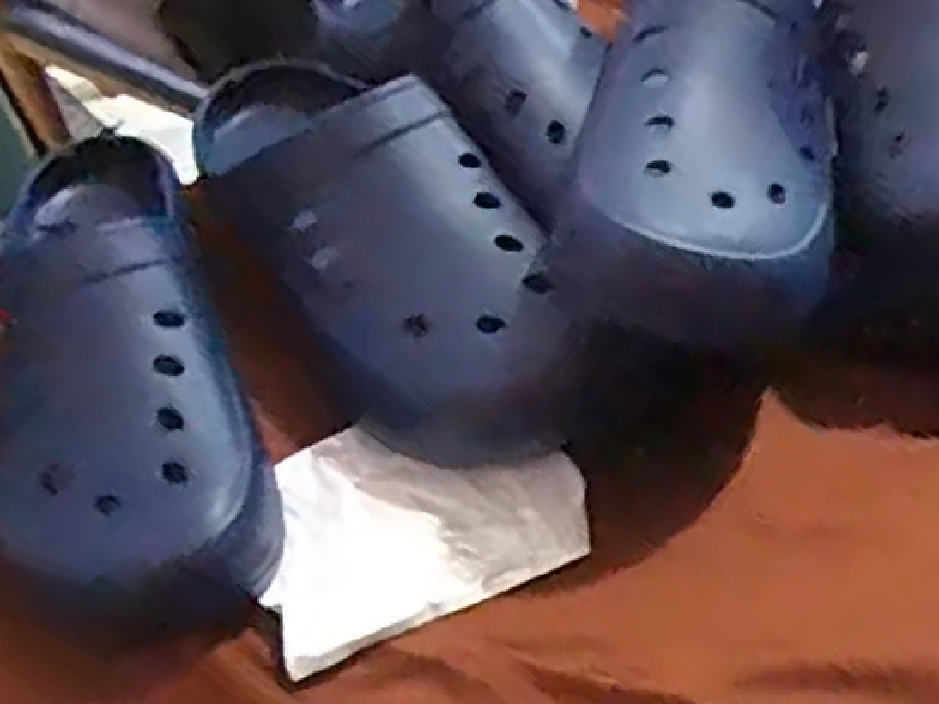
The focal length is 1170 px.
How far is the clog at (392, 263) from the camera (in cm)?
53.0
